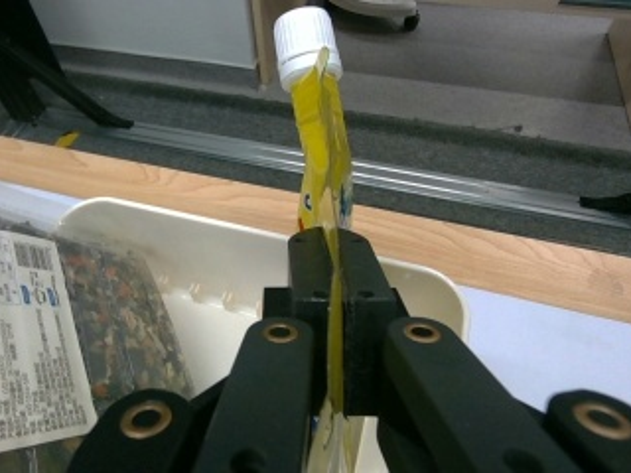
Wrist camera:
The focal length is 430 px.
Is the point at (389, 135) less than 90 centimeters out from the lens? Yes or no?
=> No
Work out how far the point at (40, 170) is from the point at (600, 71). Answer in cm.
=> 168 centimeters
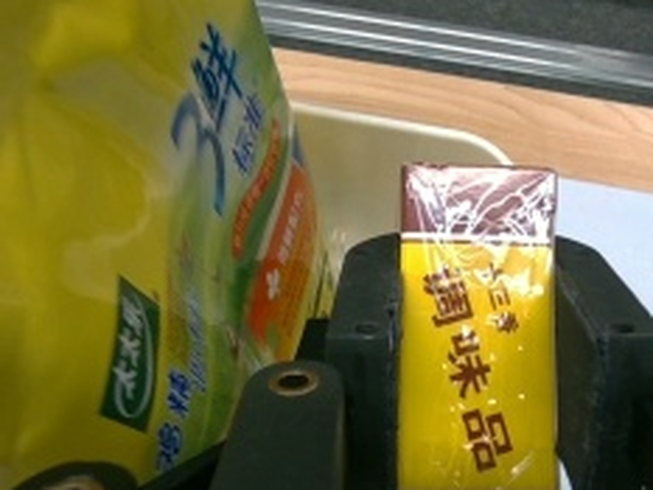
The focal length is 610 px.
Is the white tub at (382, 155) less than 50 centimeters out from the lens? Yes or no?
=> Yes
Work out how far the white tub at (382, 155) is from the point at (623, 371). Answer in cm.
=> 15 centimeters
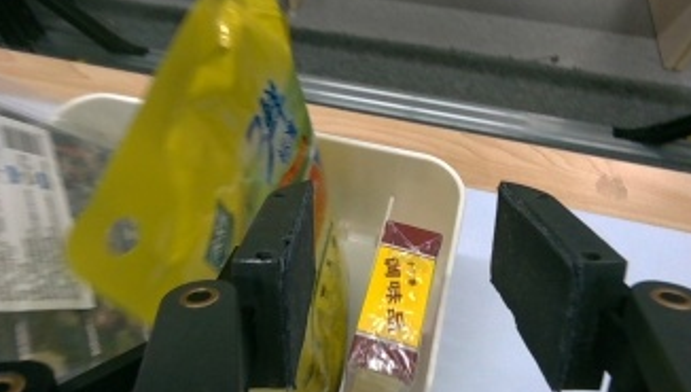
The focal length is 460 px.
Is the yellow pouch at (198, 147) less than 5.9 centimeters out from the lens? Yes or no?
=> No
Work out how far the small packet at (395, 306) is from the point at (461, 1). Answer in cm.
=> 152 centimeters
